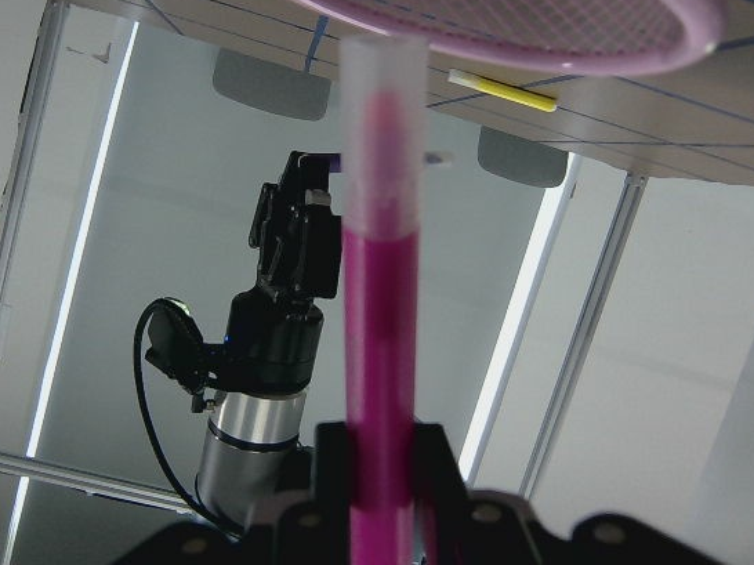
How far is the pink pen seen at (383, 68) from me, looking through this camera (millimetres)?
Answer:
122
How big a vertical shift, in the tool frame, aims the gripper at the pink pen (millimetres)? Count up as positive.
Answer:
93
